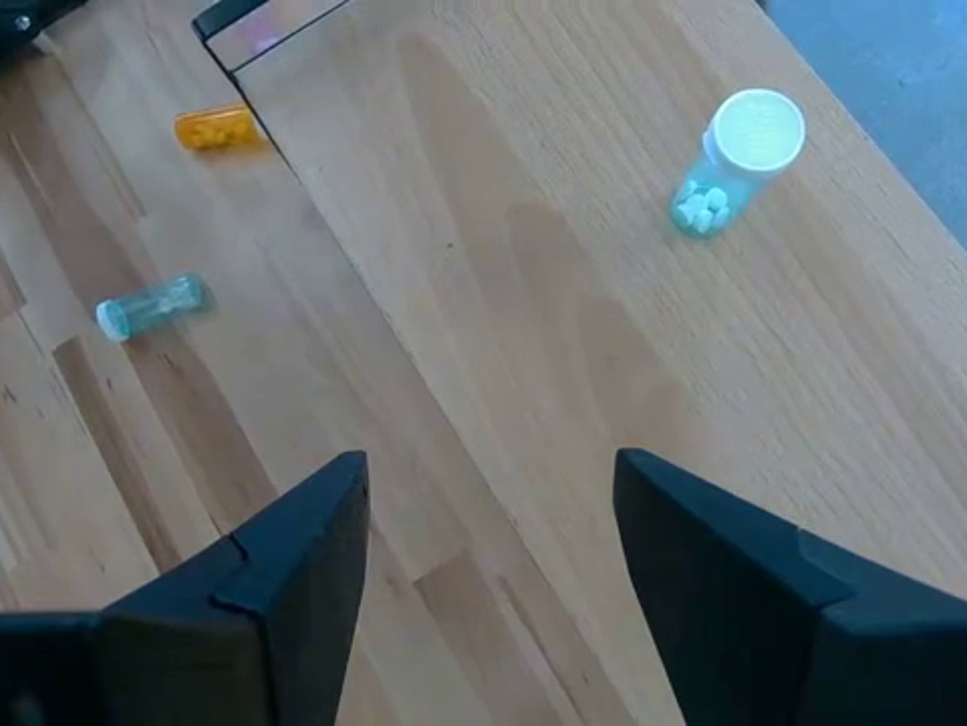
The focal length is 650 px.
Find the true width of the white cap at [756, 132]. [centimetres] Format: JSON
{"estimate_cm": 2.6}
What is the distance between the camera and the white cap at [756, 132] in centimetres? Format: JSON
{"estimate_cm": 19.2}
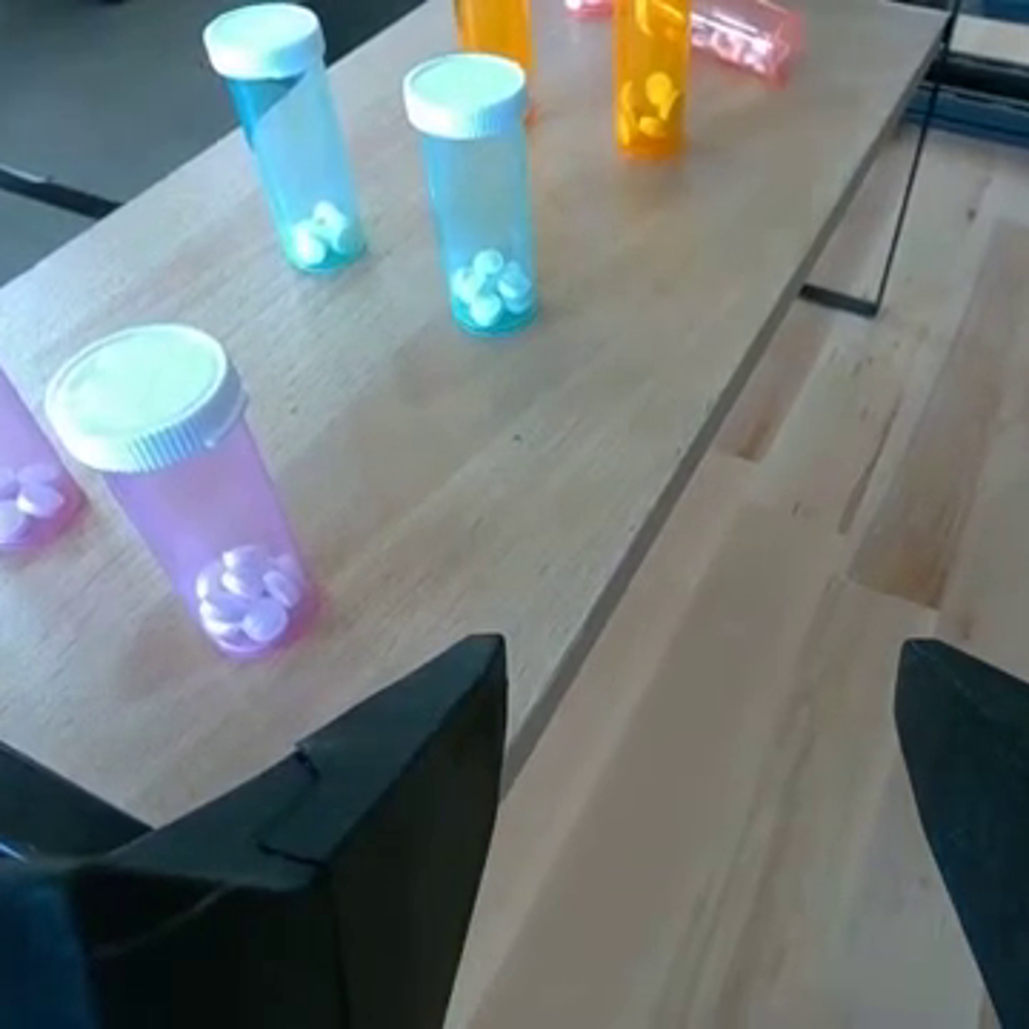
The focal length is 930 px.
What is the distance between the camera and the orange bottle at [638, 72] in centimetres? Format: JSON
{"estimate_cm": 27.9}
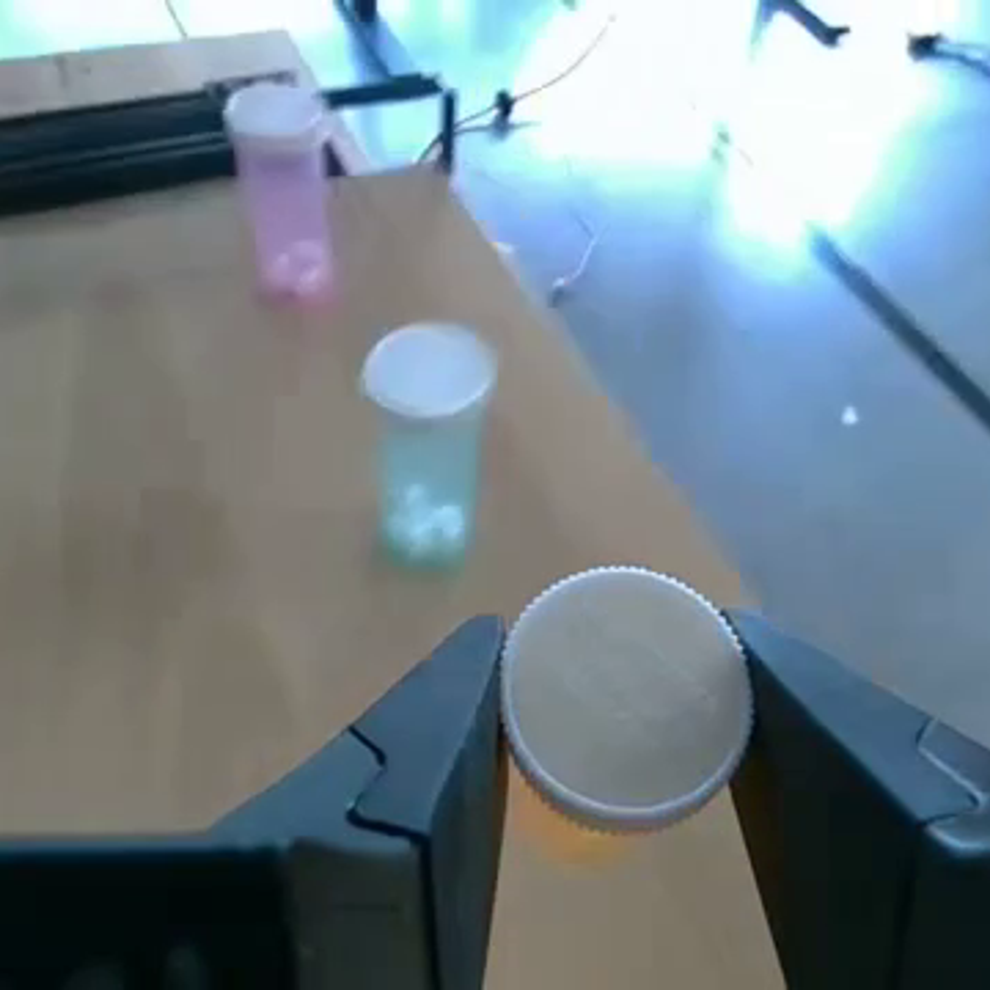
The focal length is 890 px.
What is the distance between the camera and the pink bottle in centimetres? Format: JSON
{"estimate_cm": 24.3}
